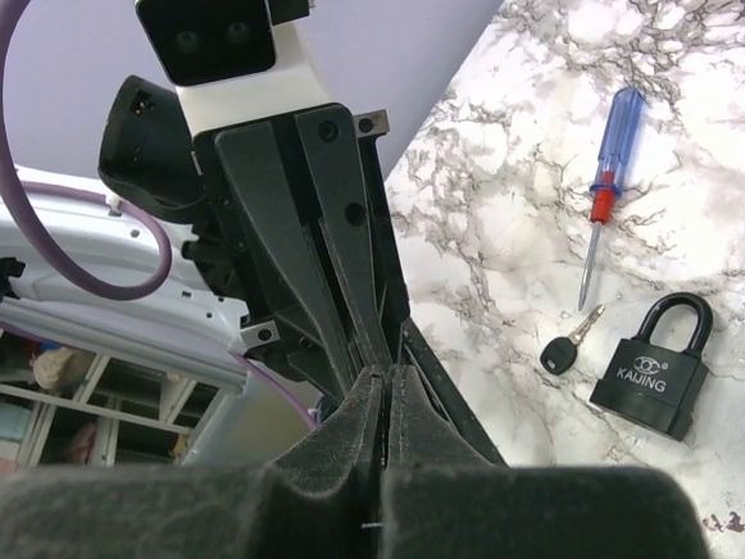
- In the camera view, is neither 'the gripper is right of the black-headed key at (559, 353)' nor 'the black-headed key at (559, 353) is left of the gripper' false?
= no
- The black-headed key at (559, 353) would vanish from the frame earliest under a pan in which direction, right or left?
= left
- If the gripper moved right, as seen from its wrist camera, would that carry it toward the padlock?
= yes
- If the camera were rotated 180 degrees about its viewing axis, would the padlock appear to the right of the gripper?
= no
